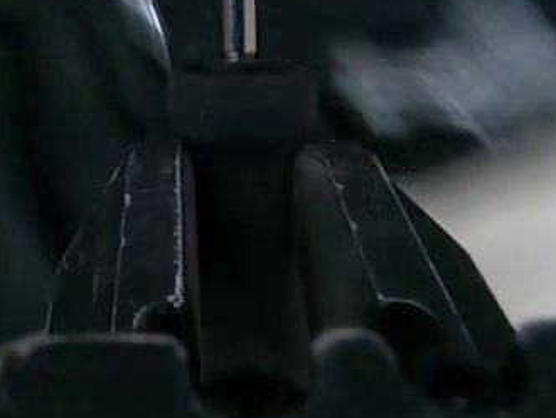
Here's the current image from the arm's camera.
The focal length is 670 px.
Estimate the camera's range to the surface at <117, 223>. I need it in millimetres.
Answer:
73 millimetres
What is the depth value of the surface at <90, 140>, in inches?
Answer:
6.7 inches
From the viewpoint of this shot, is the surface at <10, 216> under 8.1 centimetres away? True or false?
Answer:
False
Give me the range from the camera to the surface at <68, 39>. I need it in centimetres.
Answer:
16.8 centimetres
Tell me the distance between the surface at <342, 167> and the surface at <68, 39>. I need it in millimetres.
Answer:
108 millimetres
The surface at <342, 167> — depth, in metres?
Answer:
0.090 metres
